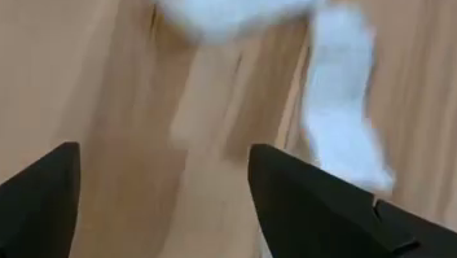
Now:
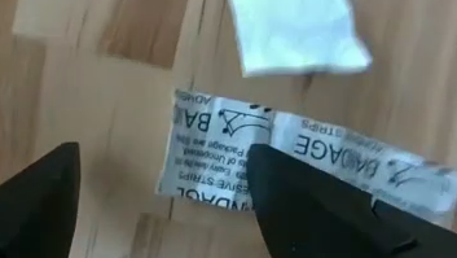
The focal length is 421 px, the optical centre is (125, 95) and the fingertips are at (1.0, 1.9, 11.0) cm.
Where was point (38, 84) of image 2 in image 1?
[179, 176]
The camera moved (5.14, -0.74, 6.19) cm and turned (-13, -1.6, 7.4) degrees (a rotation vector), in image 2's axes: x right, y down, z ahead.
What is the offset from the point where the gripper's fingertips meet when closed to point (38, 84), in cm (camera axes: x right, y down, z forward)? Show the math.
Same point in image 1: (179, 176)
Lens distortion: small
Without the rotation = (179, 176) rotated by (13, 1.6, -7.4) degrees = (194, 72)
Parallax in x = 194 - 38 = 156 px
Pixels from centre = 194 - 125 = 69 px
Depth = (focal length * move right - pixels from centre * move ahead) / parallax = (421 * 5.14 - 69 * 6.19) / 156 = (2163.94 - 427.11) / 156 = 1736.83 / 156 = 11.1 cm
Right of the camera = (x - centre x) * depth / focal length = (38 - 125) * 11.1 / 421 = -2.3 cm
Down from the camera = (y - centre y) * depth / focal length = (84 - 95) * 11.1 / 421 = -0.3 cm
Offset = (right, down, depth) - fingertips = (-2.3, -0.3, 11.1) - (1.0, 1.9, 11.0) = (-3.3, -2.2, 0.1) cm
Between the fingers? no
